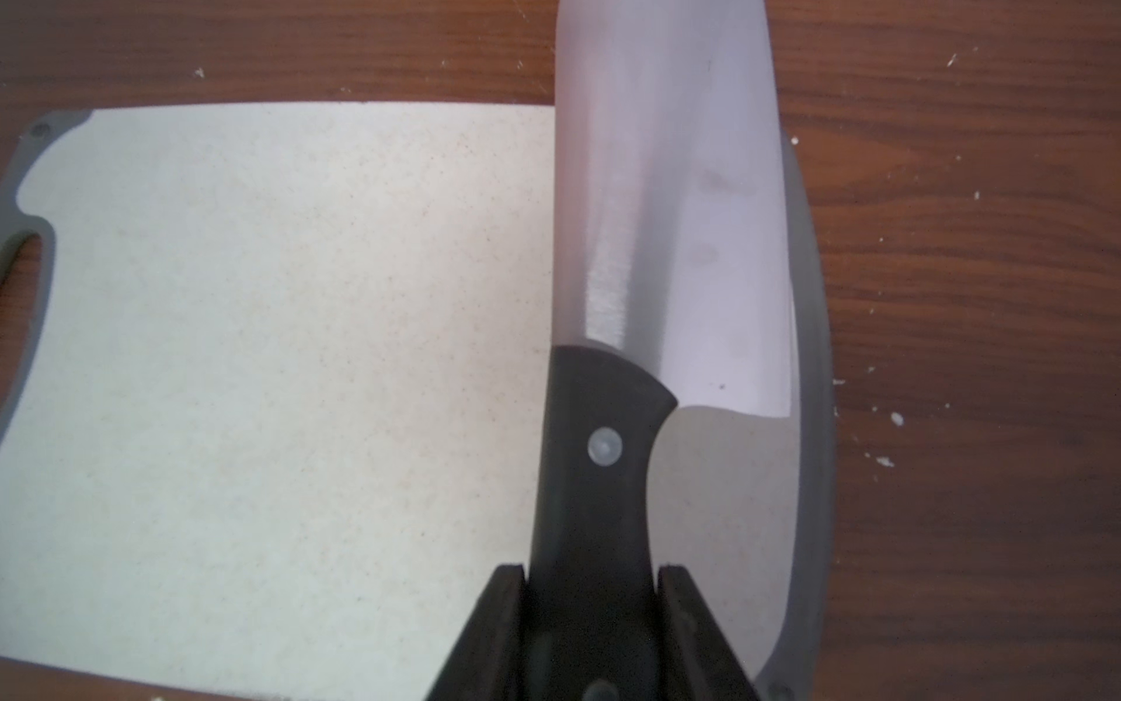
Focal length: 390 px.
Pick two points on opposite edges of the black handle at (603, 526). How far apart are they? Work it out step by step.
Real span ≈ 2.3 cm
Edges: (534, 522), (646, 529)
Apparent span = √((646 - 534)² + (529 - 522)²) = 112 px
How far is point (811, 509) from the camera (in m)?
0.136
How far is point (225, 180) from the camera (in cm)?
17.7
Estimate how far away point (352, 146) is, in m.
0.177
